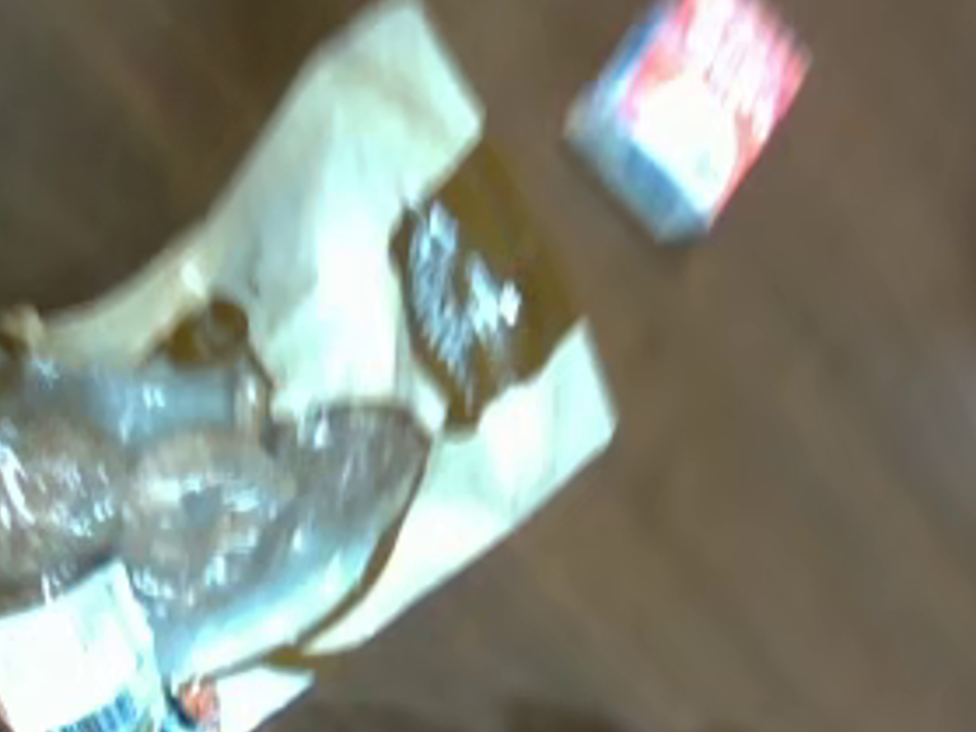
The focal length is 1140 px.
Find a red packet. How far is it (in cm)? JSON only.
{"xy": [673, 120], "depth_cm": 35.7}
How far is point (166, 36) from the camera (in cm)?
31.4
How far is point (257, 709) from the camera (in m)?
0.31
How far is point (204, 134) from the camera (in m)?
0.32
